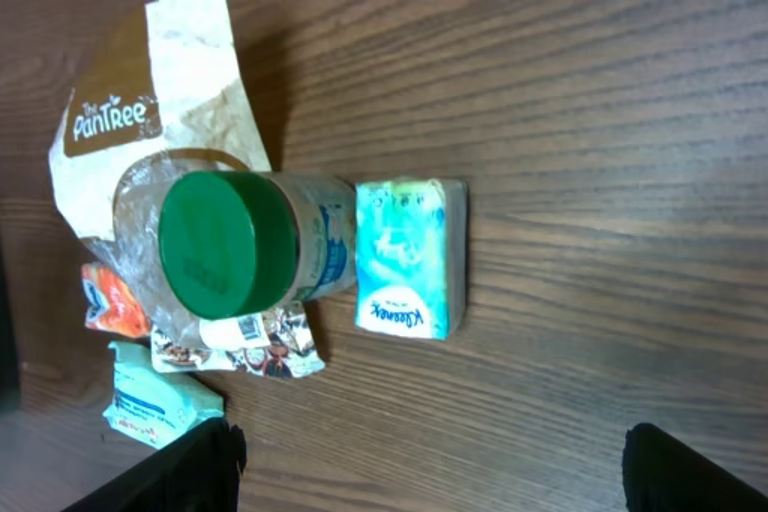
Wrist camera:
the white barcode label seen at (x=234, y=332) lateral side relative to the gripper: left
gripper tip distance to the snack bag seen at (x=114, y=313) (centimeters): 36.1
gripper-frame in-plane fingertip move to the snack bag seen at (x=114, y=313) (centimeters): left: 24.7; down: 10.9
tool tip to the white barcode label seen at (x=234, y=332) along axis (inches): 7.0
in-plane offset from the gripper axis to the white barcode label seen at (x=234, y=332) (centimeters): left: 12.6; down: 8.5
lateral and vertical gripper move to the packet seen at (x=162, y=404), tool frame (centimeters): left: 20.4; down: 16.4
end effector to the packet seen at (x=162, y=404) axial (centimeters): 20.4
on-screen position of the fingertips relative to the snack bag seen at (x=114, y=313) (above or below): below
